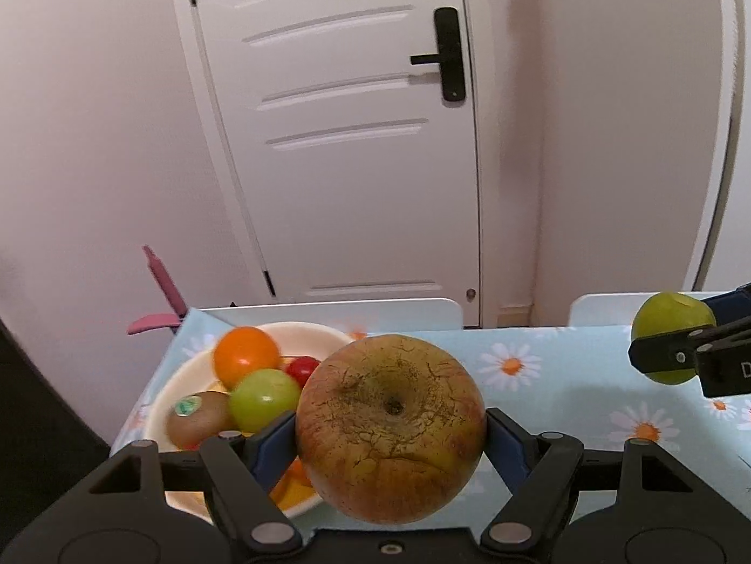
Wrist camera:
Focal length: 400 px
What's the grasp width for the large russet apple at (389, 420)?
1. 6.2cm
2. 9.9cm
1. 6.2cm
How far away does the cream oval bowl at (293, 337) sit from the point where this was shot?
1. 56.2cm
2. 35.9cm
2. 35.9cm
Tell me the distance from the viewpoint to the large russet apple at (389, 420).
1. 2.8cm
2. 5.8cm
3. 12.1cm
3. 12.1cm
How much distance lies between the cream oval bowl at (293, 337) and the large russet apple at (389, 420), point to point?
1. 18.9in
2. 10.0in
2. 10.0in
